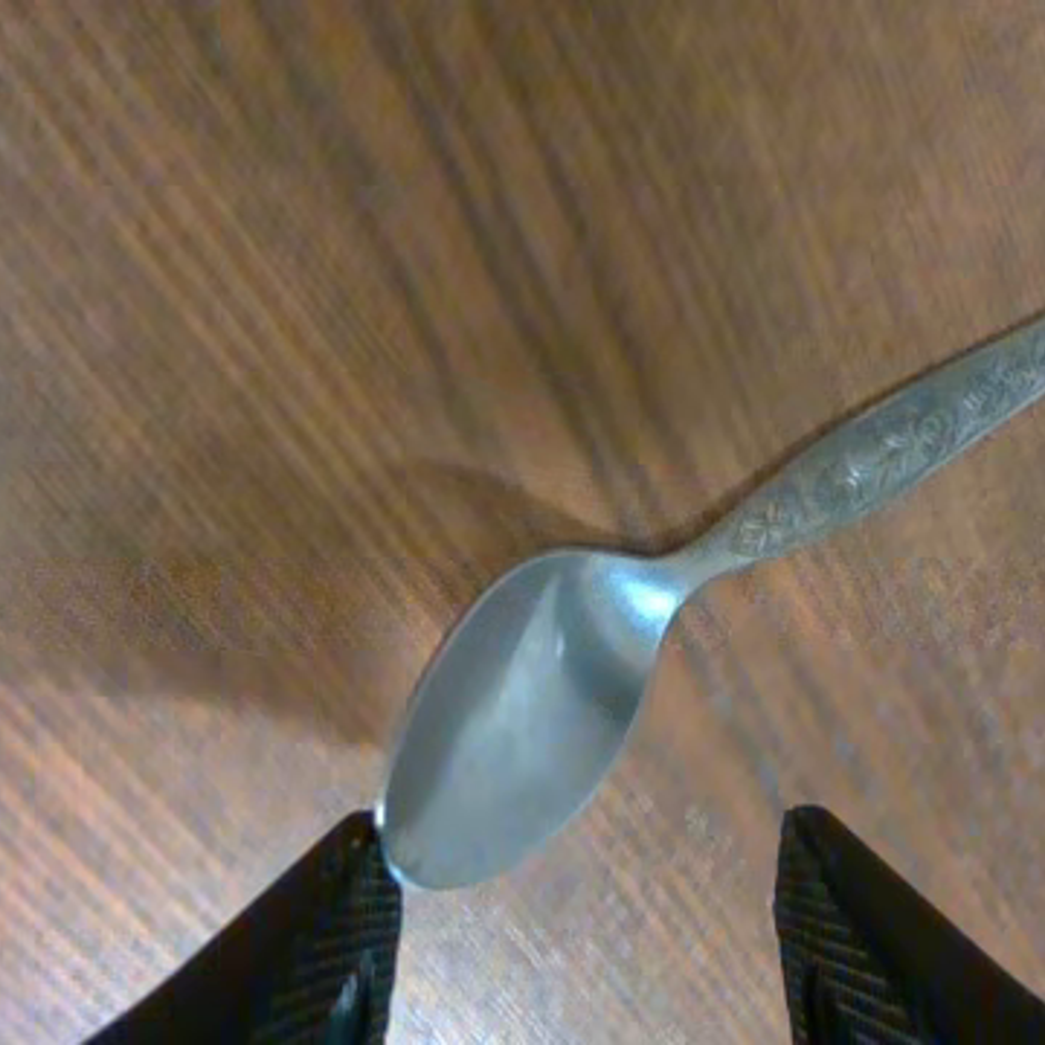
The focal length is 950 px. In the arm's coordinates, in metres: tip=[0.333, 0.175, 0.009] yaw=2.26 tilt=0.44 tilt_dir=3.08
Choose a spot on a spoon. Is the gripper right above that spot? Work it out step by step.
Spoon: pixel (538, 677)
Where the gripper would land: (539, 783)
Offset right in the picture ~ 0.000 m
Offset up in the picture ~ 0.013 m
Picture right, in the arm's axes = (cos(yaw), sin(yaw)) = (cos(2.26), sin(2.26)) = (-0.636, 0.772)
Picture up, in the arm's axes = (-sin(yaw), cos(yaw)) = (-0.772, -0.636)
Move = offset right * picture right + offset up * picture up = 0.000 * (-0.636, 0.772) + 0.013 * (-0.772, -0.636) = (-0.010, -0.008) m
Target = tip + move = (0.333, 0.175) + (-0.010, -0.008) = (0.323, 0.167) m
Distance to move = sqrt((-0.010)**2 + (-0.008)**2) = 0.013 m
Lined up (within 0.02 m)? 0.013 < 0.02, so yes
